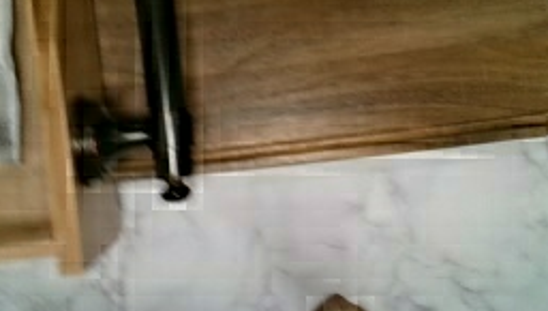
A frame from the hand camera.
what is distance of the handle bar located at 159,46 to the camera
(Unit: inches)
The estimated depth of the handle bar located at 159,46 from the camera is 13.8 inches.
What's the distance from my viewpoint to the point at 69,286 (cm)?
Measured from the camera, the point at 69,286 is 44.5 centimetres away.
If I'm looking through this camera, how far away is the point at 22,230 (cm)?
The camera is separated from the point at 22,230 by 40.5 centimetres.
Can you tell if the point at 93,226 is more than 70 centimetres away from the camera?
no
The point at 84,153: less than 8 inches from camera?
no
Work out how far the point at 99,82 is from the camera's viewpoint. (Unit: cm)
From where the picture was taken, the point at 99,82 is about 40.8 centimetres away.
